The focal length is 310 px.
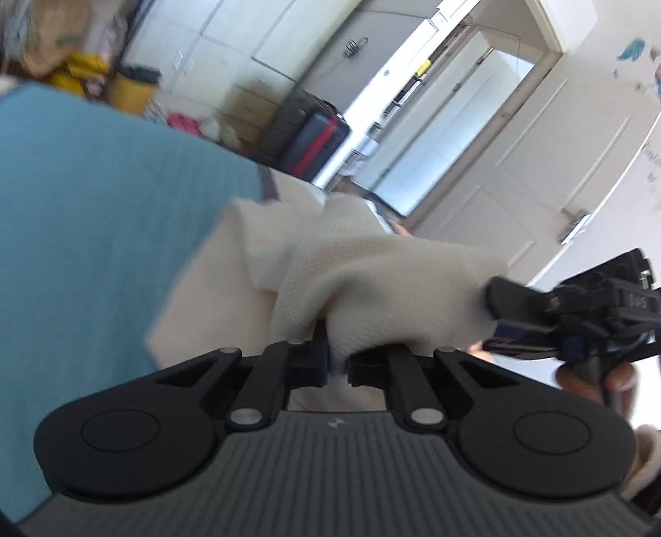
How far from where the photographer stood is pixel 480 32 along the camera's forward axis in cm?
199.9

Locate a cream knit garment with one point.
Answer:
(372, 269)

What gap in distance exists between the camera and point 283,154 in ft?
3.755

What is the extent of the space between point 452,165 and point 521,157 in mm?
504

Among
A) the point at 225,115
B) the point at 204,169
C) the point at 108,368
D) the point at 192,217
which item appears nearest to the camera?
the point at 108,368

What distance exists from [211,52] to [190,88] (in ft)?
0.769

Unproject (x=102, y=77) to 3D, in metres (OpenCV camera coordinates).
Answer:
(-1.164, -0.908, 1.004)

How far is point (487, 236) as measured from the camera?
5.402ft

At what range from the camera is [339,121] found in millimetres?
1132

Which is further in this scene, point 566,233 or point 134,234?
point 566,233

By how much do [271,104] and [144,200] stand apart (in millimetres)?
1726

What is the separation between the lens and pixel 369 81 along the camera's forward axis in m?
1.222

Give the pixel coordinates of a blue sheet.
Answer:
(103, 215)

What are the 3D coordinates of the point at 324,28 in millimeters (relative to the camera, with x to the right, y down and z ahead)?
(-58, -1380, 1474)

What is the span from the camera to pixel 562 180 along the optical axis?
135.6 centimetres

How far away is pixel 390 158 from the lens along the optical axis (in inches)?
107.49

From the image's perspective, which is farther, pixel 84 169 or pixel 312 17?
pixel 312 17

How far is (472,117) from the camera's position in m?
2.461

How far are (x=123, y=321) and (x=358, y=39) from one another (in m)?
1.763
